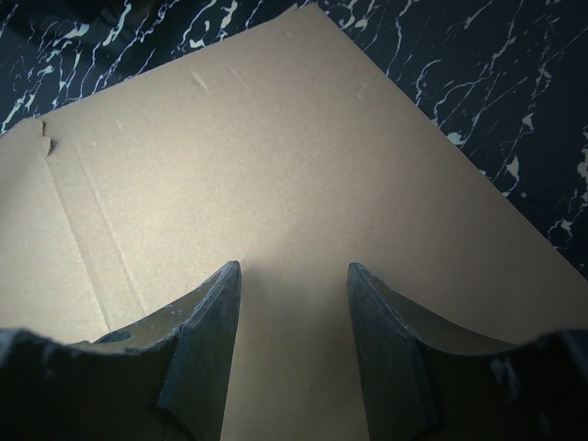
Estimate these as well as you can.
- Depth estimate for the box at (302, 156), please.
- 183 millimetres, roughly.
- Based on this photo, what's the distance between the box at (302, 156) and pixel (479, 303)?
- About 105 millimetres apart.
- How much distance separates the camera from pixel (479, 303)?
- Pixel (479, 303) sits about 151 millimetres away.
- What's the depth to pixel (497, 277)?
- It's 154 millimetres away.
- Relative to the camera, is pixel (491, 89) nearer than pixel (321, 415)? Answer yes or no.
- No
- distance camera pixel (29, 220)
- Its depth is about 176 millimetres.
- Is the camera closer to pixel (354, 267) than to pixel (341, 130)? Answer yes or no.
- Yes
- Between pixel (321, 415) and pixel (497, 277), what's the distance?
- 94 millimetres
